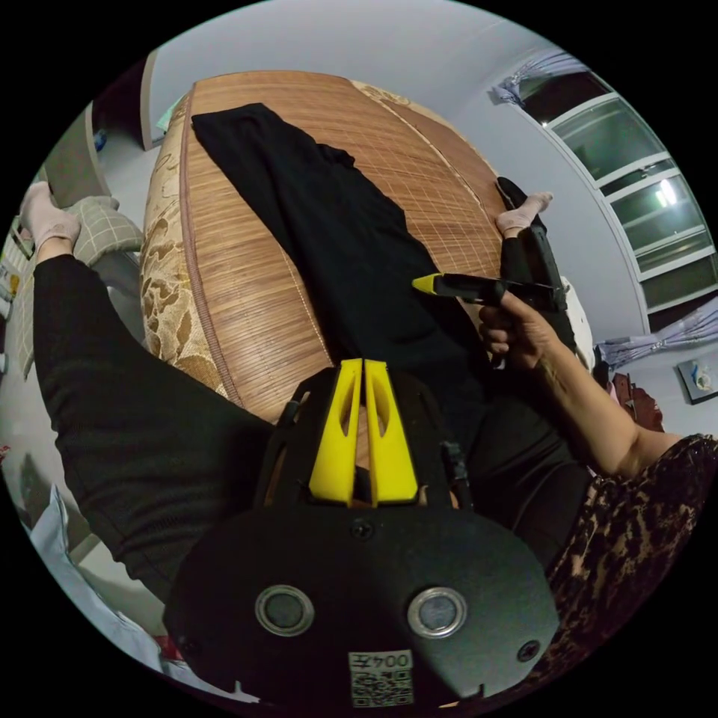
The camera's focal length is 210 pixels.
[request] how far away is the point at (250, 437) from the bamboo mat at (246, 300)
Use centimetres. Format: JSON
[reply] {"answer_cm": 17.5}
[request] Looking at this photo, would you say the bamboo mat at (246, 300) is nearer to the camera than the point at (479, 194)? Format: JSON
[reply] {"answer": true}
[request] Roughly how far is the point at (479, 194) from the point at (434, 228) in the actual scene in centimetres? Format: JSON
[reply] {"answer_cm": 56.7}
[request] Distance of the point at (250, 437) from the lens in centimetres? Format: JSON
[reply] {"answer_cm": 21.7}
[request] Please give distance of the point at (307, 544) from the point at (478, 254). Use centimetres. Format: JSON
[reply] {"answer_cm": 71.3}
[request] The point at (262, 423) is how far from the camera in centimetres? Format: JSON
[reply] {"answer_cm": 22.5}
